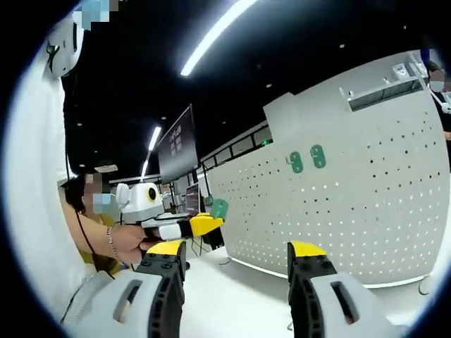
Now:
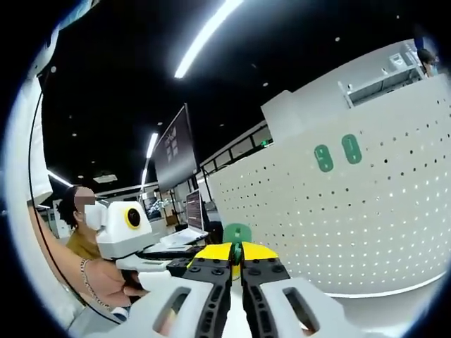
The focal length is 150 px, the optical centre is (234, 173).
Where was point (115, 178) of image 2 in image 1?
[116, 168]
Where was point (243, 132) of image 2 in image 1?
[244, 131]
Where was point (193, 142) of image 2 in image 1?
[195, 138]
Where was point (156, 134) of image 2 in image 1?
[159, 128]
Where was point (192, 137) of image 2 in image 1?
[195, 134]
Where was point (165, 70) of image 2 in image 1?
[171, 67]
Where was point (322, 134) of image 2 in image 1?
[295, 142]
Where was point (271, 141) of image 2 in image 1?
[271, 141]
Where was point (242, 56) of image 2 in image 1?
[247, 57]
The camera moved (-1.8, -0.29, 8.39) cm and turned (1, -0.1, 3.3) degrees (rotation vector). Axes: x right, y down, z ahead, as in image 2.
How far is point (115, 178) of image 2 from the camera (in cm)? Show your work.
Same point in image 1: (116, 168)
Lens distortion: too large to triangulate
Estimated depth: about 411.8 cm
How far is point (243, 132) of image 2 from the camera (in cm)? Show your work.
Same point in image 1: (244, 131)
Lens distortion: small
Corrected for the turn = (244, 131) rotated by (-1, 0.1, -3.3) degrees = (242, 133)
Parallax in x = 242 - 243 = -1 px, too small to triangulate
Estimated depth: about 413.1 cm
